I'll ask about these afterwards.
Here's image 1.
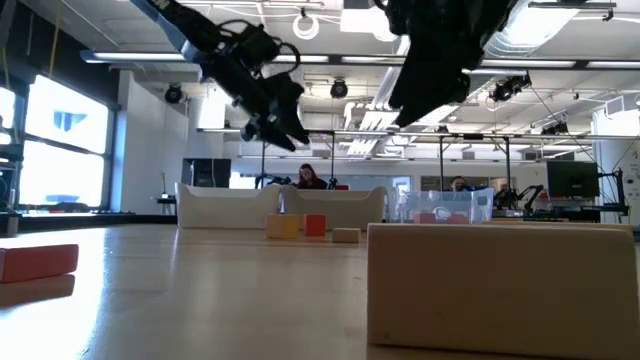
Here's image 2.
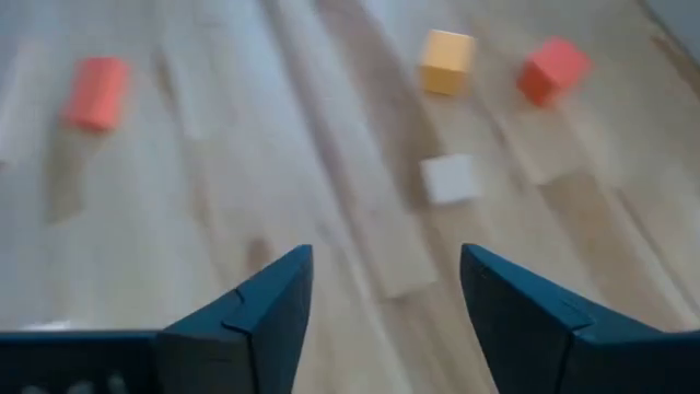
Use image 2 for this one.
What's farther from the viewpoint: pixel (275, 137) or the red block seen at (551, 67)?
My answer is pixel (275, 137).
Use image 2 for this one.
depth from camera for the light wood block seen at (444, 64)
I'd say 0.243 m.
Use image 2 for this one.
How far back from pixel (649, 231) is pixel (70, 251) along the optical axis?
0.036 m farther.
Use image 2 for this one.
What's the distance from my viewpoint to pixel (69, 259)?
The camera is 0.259 m from pixel (69, 259).
